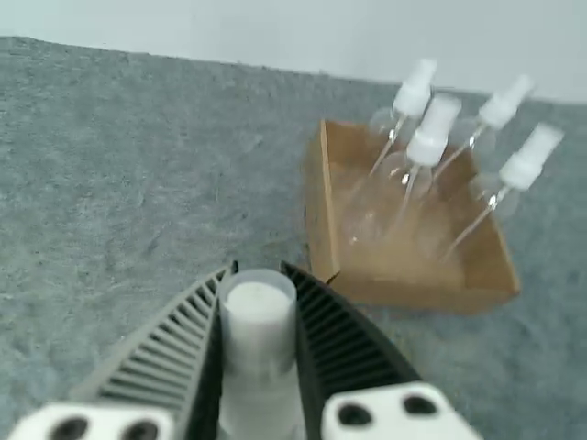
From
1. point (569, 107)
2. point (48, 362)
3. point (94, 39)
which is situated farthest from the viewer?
point (569, 107)

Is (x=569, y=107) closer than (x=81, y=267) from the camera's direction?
No

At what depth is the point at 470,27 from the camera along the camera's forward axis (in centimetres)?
55.3

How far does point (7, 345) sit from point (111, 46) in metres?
0.384

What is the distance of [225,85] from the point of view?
1.681ft

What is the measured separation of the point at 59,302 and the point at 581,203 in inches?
22.24

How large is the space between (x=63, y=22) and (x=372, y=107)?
39.5 centimetres

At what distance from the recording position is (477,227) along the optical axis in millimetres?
414

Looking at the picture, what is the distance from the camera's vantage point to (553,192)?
0.505 metres

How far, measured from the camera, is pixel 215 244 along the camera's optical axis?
377 millimetres

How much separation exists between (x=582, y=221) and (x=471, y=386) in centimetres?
27.2

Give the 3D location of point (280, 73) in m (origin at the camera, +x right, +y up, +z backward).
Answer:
(-0.016, 0.198, -0.551)

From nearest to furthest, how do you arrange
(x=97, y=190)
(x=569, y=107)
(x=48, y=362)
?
(x=48, y=362)
(x=97, y=190)
(x=569, y=107)

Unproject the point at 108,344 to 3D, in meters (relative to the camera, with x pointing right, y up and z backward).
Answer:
(-0.137, -0.090, -0.309)

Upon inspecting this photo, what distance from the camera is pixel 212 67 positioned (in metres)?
0.526

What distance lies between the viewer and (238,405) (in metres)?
0.121

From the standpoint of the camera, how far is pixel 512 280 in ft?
1.168

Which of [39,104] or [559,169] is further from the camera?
[559,169]

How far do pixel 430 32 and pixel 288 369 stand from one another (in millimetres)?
558

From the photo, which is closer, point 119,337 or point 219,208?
point 119,337

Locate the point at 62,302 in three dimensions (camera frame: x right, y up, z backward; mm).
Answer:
(-175, -61, -317)

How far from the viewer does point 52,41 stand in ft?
1.661

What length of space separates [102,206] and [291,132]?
9.00 inches
